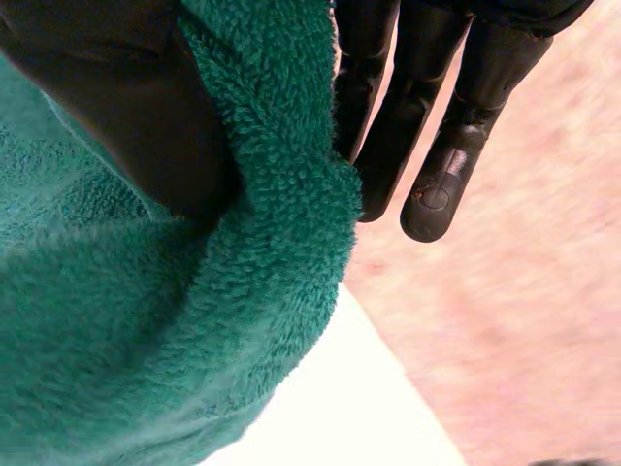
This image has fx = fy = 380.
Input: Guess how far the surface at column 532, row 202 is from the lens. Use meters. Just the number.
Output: 0.548
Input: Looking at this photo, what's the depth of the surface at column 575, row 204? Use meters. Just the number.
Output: 0.526
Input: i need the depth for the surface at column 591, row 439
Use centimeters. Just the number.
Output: 53.0
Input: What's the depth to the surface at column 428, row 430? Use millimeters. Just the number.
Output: 600
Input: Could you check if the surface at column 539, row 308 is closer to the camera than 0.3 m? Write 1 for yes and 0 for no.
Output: 0
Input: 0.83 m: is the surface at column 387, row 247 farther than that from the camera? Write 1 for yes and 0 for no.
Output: 0
